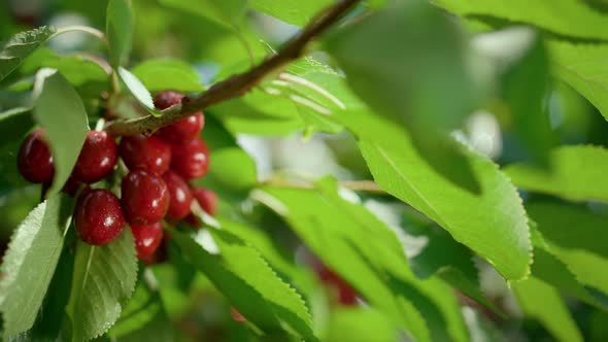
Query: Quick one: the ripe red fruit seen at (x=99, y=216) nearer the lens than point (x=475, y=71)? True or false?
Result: false
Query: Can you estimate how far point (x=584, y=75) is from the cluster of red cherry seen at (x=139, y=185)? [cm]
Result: 17.5 cm
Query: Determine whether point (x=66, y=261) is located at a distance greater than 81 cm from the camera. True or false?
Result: false
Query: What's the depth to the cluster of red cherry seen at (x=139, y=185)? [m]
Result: 0.413 m
